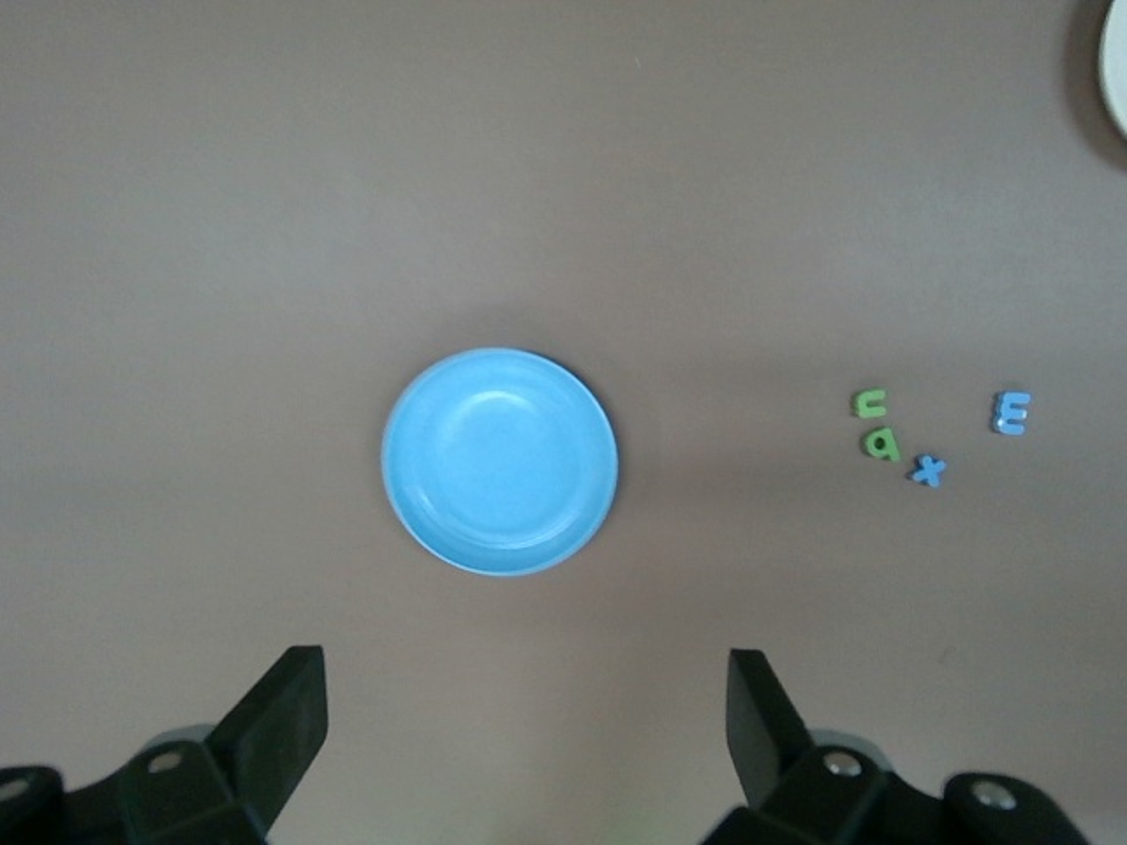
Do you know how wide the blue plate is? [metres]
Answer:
0.201
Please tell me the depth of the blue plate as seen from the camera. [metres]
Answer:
0.601
